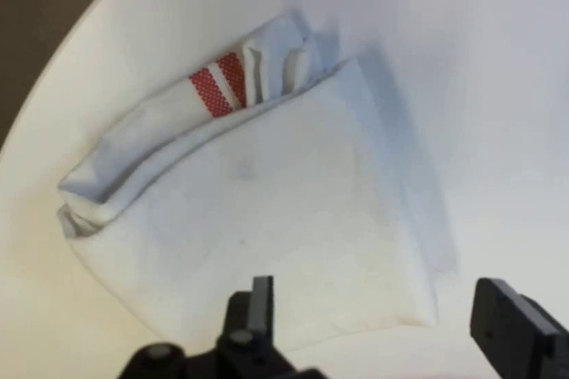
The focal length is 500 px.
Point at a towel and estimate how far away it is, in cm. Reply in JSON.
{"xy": [238, 201], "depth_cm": 28.9}
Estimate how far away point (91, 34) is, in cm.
24.9
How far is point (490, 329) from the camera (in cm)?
15.8
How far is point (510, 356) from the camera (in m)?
0.144
